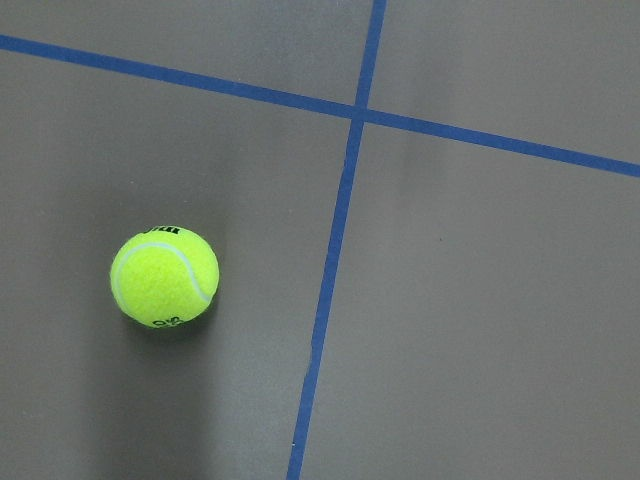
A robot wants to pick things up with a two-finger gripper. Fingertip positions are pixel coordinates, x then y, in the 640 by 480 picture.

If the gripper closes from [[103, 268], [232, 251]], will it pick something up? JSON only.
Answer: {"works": true}

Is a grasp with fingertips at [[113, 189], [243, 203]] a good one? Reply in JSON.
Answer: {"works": false, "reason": "misses"}

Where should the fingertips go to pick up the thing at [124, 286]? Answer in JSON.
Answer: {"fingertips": [[140, 218], [199, 330]]}

